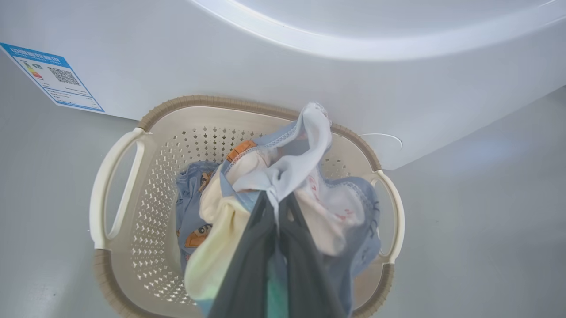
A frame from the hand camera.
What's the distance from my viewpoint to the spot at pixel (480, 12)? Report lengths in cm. 16.8 cm.
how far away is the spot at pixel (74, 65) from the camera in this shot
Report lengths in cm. 22.0 cm.
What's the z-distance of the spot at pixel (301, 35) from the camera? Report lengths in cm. 19.7 cm.
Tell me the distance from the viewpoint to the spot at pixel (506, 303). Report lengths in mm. 417 mm.
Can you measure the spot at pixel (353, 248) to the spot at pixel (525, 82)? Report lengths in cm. 27.5 cm.
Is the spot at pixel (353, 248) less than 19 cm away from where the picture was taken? Yep.
